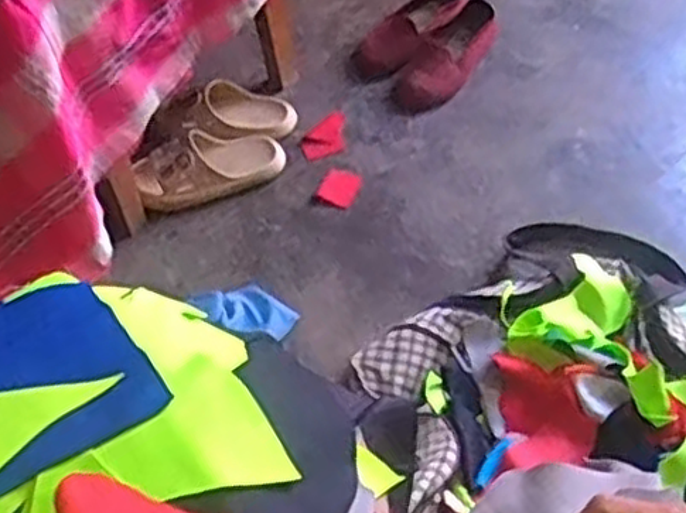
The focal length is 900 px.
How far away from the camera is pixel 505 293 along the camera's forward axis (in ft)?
3.441

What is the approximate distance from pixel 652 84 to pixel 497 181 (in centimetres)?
31.7

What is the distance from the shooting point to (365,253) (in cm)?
120.2

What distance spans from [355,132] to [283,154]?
123mm

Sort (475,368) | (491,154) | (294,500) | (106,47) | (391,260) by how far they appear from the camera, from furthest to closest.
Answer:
(491,154) > (391,260) > (475,368) > (106,47) > (294,500)

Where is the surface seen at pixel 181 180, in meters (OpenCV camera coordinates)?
(-0.223, -0.105, 1.238)

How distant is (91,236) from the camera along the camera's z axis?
926 mm

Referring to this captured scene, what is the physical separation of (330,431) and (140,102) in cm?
55.8

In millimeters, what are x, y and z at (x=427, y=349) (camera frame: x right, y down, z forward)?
(97, 107, 1032)

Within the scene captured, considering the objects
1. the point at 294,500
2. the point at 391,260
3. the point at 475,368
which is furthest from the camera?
the point at 391,260

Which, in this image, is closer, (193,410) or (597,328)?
(193,410)

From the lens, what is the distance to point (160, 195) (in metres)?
1.231

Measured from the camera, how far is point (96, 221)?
3.036ft

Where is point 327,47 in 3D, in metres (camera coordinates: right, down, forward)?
(-0.025, -0.334, 1.441)

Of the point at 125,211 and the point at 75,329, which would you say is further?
the point at 125,211

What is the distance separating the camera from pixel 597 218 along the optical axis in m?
1.235

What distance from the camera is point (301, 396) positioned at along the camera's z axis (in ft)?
1.766

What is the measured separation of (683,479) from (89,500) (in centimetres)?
66.4

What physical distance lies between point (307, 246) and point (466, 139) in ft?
0.983

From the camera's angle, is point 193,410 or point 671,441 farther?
point 671,441

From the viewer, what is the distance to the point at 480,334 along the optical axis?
1.040 metres

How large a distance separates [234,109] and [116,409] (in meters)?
0.880

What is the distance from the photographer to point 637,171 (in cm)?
129.3
